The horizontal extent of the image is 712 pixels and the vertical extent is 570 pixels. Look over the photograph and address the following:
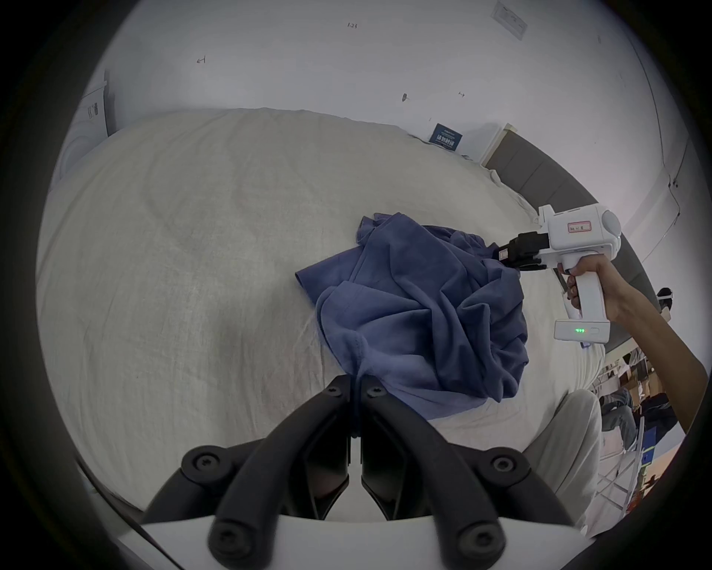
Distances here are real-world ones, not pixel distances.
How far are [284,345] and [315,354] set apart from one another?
0.030 m

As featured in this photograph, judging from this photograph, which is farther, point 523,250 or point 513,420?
point 523,250

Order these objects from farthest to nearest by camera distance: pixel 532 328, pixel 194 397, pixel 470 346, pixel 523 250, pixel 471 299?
pixel 532 328 → pixel 523 250 → pixel 471 299 → pixel 470 346 → pixel 194 397

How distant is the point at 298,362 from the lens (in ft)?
0.579

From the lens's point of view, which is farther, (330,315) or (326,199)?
(326,199)

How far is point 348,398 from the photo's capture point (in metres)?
0.085

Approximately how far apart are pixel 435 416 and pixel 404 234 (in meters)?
0.217

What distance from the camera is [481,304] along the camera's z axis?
7.83 inches

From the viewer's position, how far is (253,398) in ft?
0.484

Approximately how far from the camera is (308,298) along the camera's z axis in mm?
214

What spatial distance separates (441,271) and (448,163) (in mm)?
667

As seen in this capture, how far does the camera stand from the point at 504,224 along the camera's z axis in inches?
19.58

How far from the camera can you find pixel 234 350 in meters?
0.163

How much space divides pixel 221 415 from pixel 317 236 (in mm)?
227

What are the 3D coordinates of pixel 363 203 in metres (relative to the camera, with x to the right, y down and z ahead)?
(0.012, -0.137, 0.334)

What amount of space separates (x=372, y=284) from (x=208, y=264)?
19.0 cm

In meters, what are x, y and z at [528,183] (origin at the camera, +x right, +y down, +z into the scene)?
(0.801, -0.475, 0.686)

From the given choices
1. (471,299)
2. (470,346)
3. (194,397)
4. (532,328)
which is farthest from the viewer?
(532,328)

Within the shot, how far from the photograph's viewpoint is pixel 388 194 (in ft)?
1.234

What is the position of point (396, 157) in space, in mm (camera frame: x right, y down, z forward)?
(114, -365, 521)

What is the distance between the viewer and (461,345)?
7.55 inches

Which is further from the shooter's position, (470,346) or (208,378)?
(470,346)

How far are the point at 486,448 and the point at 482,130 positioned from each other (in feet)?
4.594
